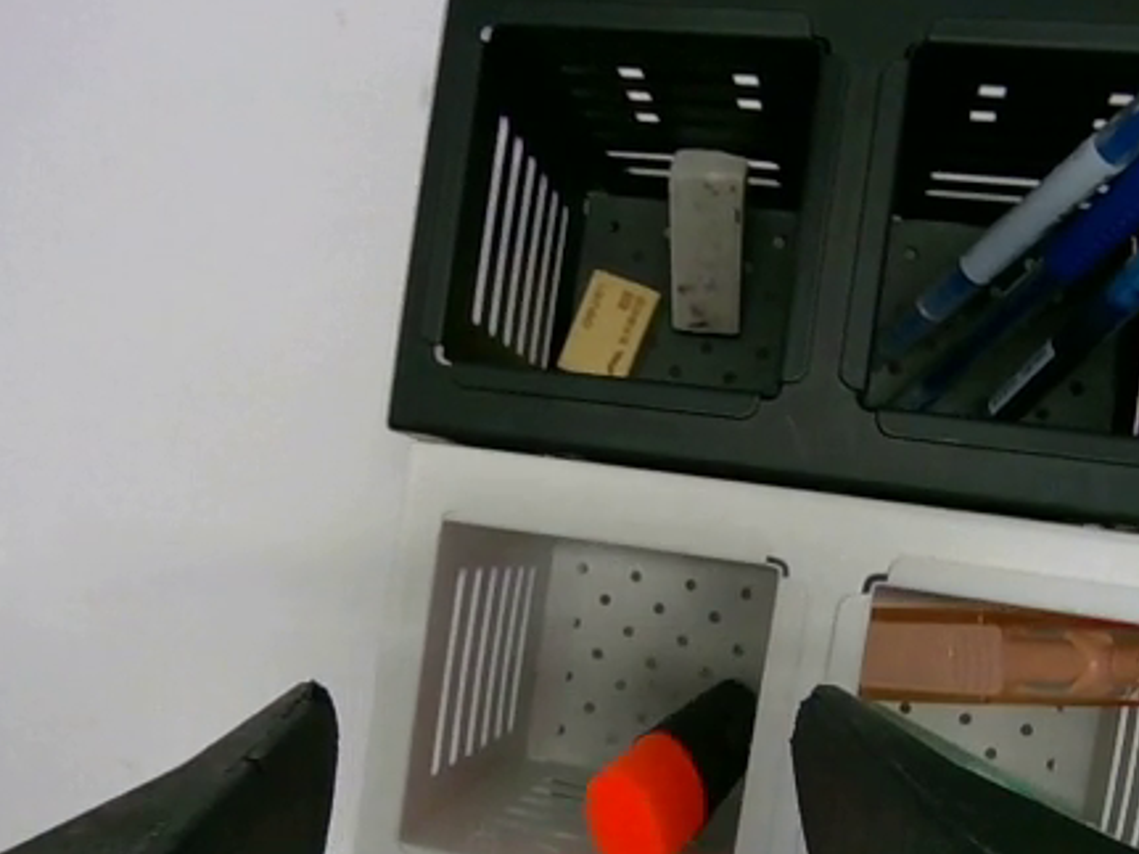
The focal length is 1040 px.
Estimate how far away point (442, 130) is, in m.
0.23
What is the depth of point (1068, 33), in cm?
20.3
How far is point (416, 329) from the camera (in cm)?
23.2
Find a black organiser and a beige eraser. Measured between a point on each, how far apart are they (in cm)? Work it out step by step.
Black organiser: pixel (891, 107), depth ≈ 21.1 cm
Beige eraser: pixel (614, 313), depth ≈ 31.5 cm
Gap across the image ≈ 5.7 cm
Depth gap = 31.5 − 21.1 = 10.4 cm
Distance = √(gap across the image² + depth gap²) = √(5.7² + 10.4²) = 11.9 cm
